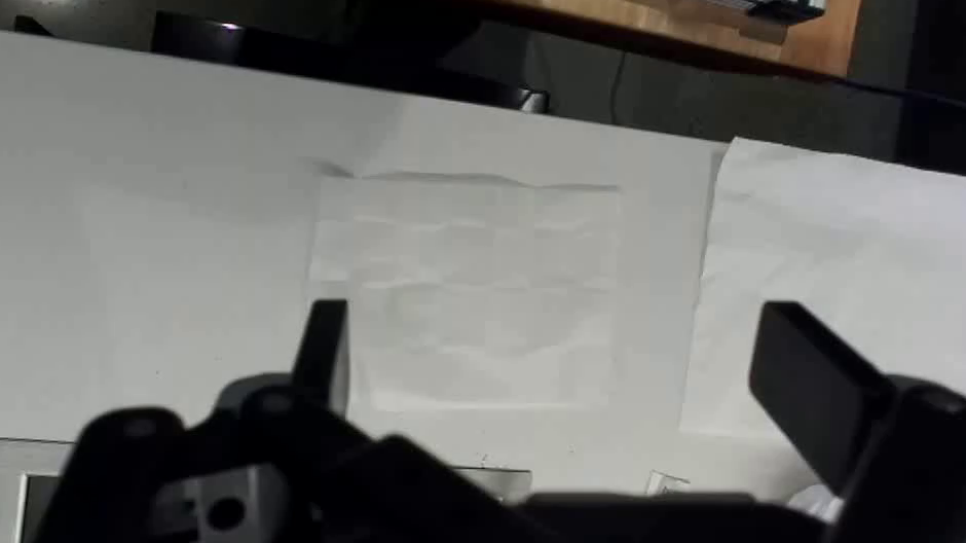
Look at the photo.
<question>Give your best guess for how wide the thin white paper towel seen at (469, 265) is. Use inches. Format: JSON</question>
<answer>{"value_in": 6.8}</answer>
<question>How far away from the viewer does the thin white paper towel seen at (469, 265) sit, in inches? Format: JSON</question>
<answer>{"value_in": 16.6}</answer>
